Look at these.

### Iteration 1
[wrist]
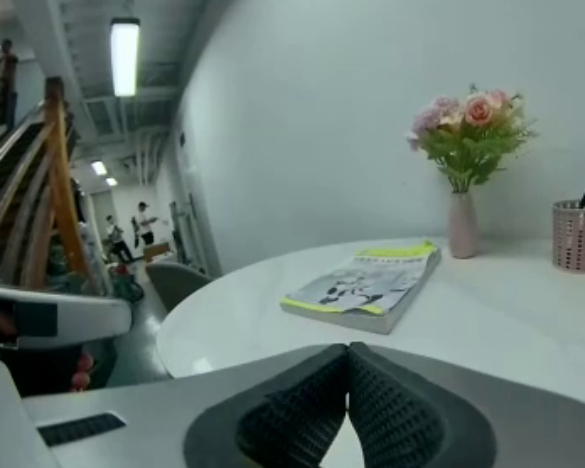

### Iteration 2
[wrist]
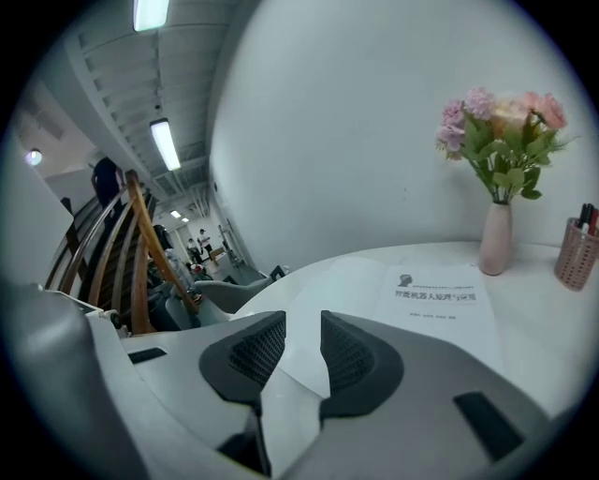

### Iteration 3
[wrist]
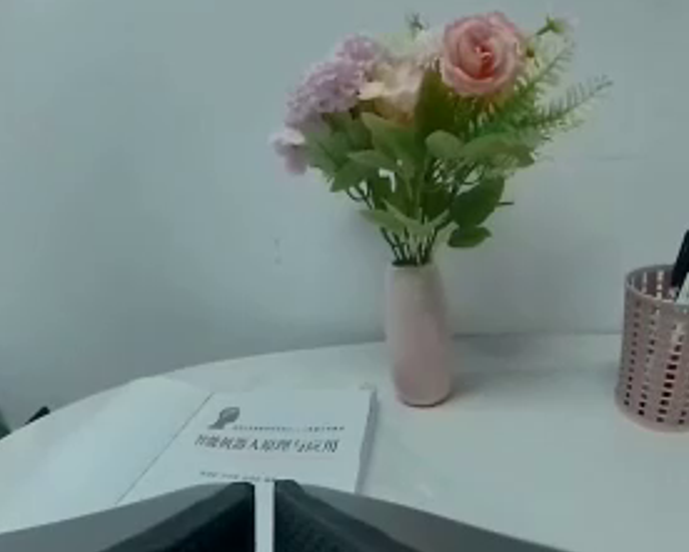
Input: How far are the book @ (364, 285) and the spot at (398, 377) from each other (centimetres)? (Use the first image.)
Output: Approximately 33.7 cm.
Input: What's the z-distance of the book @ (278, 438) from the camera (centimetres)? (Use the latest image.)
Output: It's roughly 29.4 cm from the lens.
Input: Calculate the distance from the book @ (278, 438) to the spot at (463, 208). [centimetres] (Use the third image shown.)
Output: roughly 23.2 cm
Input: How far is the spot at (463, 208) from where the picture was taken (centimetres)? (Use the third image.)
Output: The spot at (463, 208) sits about 28.2 cm away.
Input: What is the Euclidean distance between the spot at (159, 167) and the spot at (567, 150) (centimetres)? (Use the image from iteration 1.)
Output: 487.8 cm
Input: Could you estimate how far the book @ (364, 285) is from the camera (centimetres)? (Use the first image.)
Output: It's 39.4 cm away.
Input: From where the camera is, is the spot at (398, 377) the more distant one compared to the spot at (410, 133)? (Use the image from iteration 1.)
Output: no
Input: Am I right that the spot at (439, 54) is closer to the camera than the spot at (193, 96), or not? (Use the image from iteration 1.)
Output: yes
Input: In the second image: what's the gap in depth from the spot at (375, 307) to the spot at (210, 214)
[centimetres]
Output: 326.5 cm farther.
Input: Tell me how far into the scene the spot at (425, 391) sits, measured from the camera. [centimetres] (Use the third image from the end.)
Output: 6.0 cm.
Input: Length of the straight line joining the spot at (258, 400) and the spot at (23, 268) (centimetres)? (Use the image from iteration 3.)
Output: The distance is about 99.9 cm.
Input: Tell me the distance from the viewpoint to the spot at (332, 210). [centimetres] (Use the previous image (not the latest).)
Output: 57.0 cm.
